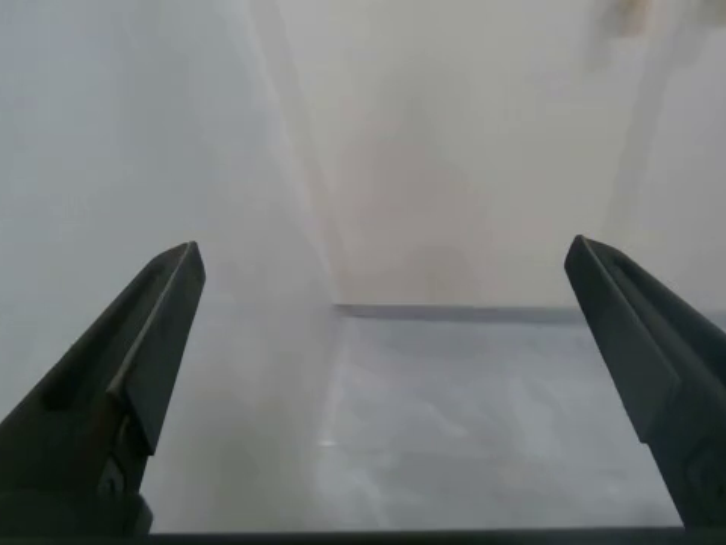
1. What's the straight distance from pixel (x=286, y=40) over to pixel (x=543, y=318)?
[A] 143 cm
[B] 66 cm
[C] 97 cm
[D] 211 cm
[B]
2. Distance from camera to pixel (x=286, y=40): does it exceed 25 cm?
[A] No
[B] Yes
[B]
3. How much more remote from the camera is pixel (x=543, y=318) than pixel (x=622, y=450)?
[A] 4 cm
[B] 16 cm
[C] 8 cm
[B]
4. From the camera's point of view, is pixel (x=614, y=137) or pixel (x=194, y=448) farther away?
[A] pixel (x=194, y=448)
[B] pixel (x=614, y=137)
[B]
5. What's the length of the vector from pixel (x=622, y=450) to pixel (x=614, y=137)?
[A] 13 cm
[B] 93 cm
[C] 25 cm
[D] 48 cm
[D]
6. Please determine how far apart pixel (x=194, y=448) and pixel (x=645, y=120) are.
[A] 99 cm
[B] 61 cm
[C] 37 cm
[B]
7. the depth at pixel (x=534, y=433)?
[A] 251 cm
[B] 80 cm
[C] 444 cm
[D] 141 cm
[B]
